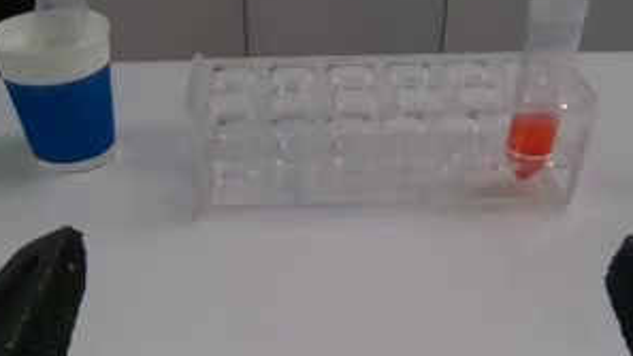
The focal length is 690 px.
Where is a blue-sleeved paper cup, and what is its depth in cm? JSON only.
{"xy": [54, 75], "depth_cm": 42.9}
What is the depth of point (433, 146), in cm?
41.7
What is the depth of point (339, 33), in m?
1.39
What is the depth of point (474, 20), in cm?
131.6
